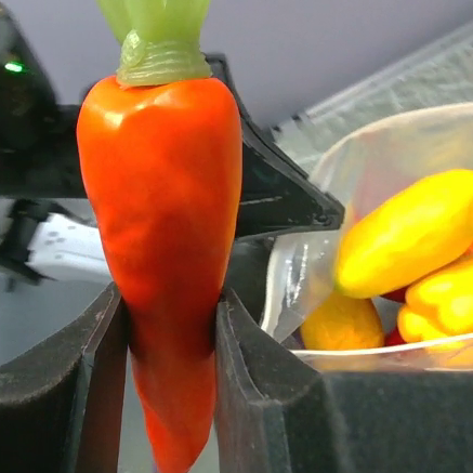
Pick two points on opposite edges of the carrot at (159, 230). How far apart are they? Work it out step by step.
Physical span ≈ 3.4 cm
Edge pixels: (99, 230), (234, 230)
Apparent span = 234 - 99 = 135 px
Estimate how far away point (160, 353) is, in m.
0.133
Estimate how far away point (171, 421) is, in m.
0.148
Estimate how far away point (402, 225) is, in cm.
29.4
